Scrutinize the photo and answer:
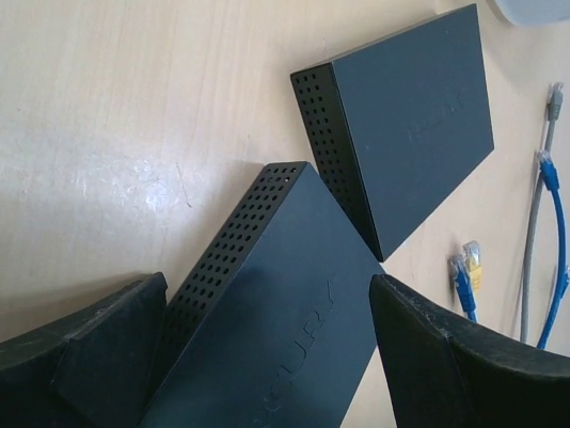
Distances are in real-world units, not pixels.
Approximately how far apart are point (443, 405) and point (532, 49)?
0.45 meters

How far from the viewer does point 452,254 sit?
31.5cm

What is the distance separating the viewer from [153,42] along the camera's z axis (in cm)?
14.8

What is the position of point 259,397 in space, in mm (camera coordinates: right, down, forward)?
(-9, 67, 149)

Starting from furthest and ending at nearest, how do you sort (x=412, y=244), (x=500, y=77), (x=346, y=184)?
(x=500, y=77)
(x=412, y=244)
(x=346, y=184)

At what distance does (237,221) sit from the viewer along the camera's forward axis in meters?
0.17

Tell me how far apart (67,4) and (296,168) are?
9.2 cm

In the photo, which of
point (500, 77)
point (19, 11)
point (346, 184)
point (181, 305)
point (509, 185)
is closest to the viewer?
point (19, 11)

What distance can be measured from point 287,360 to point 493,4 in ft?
1.12

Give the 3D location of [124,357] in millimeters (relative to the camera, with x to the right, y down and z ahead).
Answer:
(-43, 38, 110)

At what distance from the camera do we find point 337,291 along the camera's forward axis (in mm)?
180

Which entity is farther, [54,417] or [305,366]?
[305,366]

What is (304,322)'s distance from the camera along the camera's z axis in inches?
6.51

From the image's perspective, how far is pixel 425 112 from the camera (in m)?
0.23

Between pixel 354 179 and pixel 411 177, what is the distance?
1.68 inches

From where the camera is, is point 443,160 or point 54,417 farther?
point 443,160

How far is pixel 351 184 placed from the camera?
0.20 metres

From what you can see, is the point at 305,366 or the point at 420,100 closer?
the point at 305,366

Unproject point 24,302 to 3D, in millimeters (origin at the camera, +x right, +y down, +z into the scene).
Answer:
(-77, 26, 121)

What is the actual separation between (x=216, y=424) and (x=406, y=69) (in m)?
0.18

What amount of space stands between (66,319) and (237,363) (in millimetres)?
62

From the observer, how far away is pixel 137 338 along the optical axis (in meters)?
0.12

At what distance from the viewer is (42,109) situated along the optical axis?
0.406 feet
